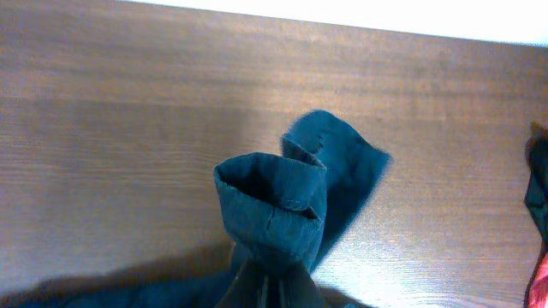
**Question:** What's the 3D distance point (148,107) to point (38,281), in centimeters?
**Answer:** 23.4 centimetres

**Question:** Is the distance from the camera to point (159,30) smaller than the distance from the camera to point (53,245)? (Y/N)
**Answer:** N

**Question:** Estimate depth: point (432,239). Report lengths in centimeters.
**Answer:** 39.3 centimetres

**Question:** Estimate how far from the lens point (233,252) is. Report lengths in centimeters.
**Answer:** 34.3 centimetres

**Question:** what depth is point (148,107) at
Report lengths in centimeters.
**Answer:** 36.1 centimetres

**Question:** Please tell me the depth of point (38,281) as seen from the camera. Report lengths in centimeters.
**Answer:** 30.9 centimetres

